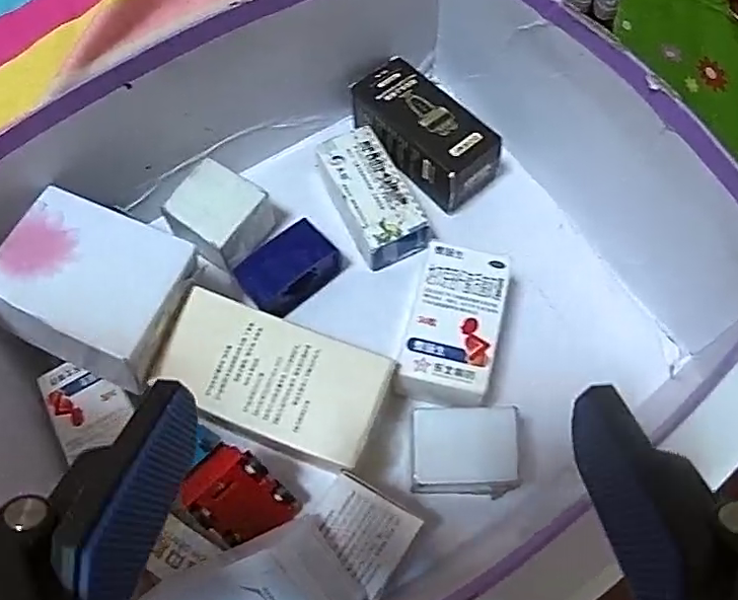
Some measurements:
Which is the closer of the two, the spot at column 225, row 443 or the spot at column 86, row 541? The spot at column 86, row 541
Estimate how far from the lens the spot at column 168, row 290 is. 25.7 cm
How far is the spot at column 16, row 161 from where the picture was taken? 24.9 cm
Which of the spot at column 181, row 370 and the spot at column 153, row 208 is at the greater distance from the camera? The spot at column 153, row 208
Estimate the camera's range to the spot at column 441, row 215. 34.0 cm
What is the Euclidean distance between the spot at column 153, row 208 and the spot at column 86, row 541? 28.6 cm
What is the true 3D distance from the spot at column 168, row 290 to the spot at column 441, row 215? 15.7 cm
